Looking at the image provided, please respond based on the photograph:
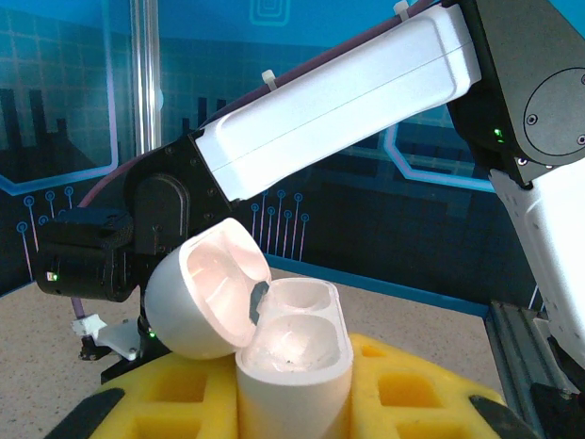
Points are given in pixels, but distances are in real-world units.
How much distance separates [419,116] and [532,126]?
16.59 inches

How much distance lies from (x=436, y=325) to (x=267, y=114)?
0.480 m

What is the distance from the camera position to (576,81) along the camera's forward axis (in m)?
0.206

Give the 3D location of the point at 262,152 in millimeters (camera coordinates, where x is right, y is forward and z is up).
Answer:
(-19, 237, 43)

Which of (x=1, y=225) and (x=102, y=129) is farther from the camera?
(x=102, y=129)

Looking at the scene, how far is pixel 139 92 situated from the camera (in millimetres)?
738

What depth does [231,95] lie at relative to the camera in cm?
71.1

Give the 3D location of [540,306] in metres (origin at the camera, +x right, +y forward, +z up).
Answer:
(0.431, 0.634, -0.151)

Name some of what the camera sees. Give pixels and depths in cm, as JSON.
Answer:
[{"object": "white case", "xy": [295, 319], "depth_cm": 6.9}]

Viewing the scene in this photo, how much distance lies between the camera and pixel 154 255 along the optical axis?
0.263 m

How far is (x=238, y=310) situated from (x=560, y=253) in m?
0.277

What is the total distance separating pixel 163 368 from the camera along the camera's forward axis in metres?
0.068

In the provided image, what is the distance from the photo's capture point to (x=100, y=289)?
26.9 cm

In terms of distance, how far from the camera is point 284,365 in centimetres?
6.3

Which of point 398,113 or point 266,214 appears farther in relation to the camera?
point 266,214

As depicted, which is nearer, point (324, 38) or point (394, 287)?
point (324, 38)

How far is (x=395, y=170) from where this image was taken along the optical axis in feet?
2.135

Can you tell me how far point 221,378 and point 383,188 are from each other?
632mm
